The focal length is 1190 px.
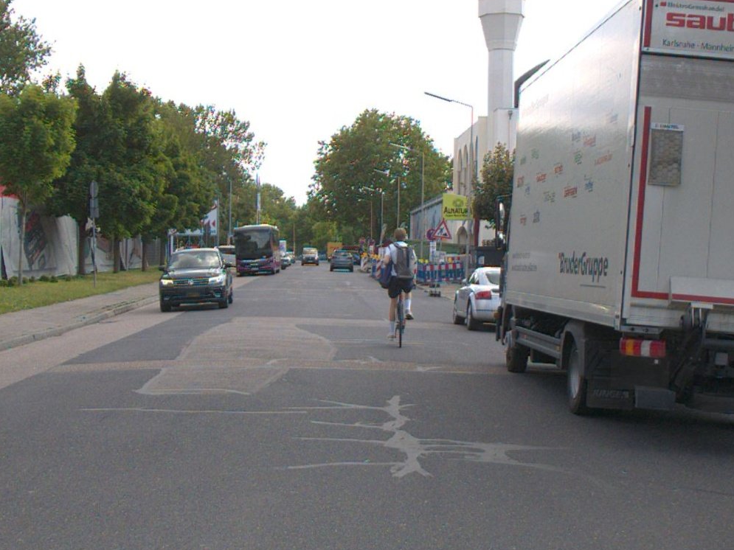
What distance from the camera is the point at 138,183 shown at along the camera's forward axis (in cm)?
5235

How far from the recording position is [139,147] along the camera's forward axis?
5387cm

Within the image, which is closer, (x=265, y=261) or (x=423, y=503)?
(x=423, y=503)

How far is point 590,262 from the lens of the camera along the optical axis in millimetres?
10818

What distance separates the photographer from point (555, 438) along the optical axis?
10034mm

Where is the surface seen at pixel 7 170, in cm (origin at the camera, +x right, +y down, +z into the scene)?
(-1236, -342, 4060)

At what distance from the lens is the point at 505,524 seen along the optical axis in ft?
22.3

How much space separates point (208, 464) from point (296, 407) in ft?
10.5

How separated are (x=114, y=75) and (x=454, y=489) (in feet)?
156

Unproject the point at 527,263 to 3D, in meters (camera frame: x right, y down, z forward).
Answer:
(1.95, -0.13, 14.51)

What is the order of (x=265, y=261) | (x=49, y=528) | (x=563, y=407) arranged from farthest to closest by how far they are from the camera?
1. (x=265, y=261)
2. (x=563, y=407)
3. (x=49, y=528)

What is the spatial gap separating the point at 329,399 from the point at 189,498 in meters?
5.18

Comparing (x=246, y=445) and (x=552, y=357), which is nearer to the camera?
(x=246, y=445)

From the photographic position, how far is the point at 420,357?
686 inches

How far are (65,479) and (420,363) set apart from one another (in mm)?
8951

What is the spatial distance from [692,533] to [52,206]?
46778mm

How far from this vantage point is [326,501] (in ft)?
23.7

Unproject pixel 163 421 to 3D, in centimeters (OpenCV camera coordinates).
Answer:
(-181, 124, 1059)

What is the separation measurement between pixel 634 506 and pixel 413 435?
2.78 metres

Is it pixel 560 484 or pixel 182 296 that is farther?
pixel 182 296

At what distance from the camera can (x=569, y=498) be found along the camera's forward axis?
757 centimetres

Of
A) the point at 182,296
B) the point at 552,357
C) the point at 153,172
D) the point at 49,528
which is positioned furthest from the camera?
the point at 153,172

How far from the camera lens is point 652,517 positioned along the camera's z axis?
23.2 ft
